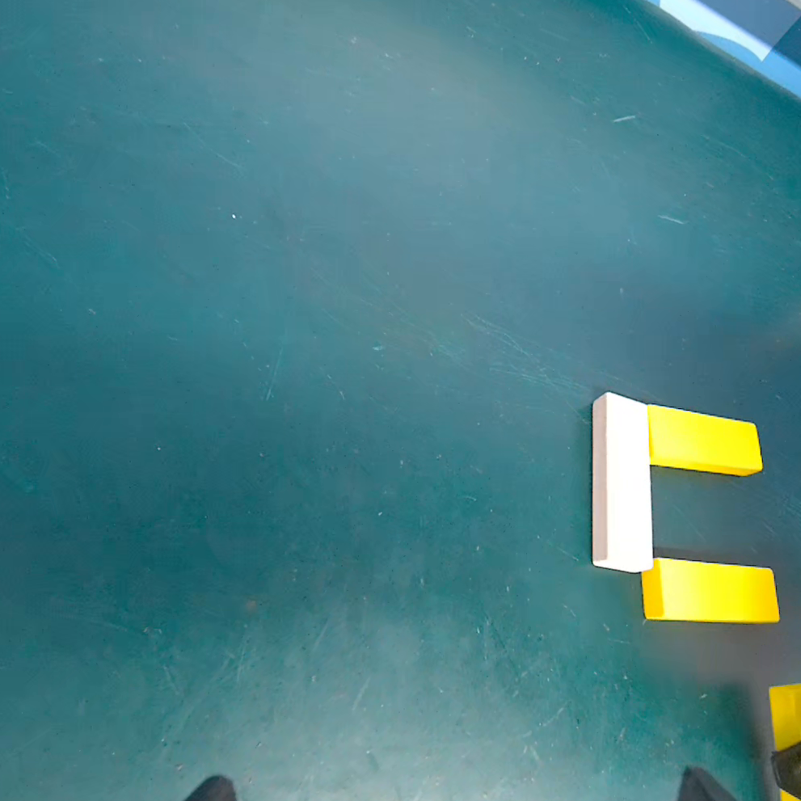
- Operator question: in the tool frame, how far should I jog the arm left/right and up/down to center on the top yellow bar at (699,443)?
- Aligning the claw with the top yellow bar at (699,443) in the end effector's frame takes 13.6 cm to the right and 4.8 cm down.
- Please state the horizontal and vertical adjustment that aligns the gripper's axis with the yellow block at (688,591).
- The sideways and vertical offset from the gripper's axis to the yellow block at (688,591) is 11.9 cm to the right and 10.0 cm down.
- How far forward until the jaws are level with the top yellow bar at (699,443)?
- Looks like 21.1 cm.
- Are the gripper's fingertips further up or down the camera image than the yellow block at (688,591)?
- In the camera image, the gripper's fingertips appear further down.
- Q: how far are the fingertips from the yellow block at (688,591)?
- Approximately 22.0 cm.
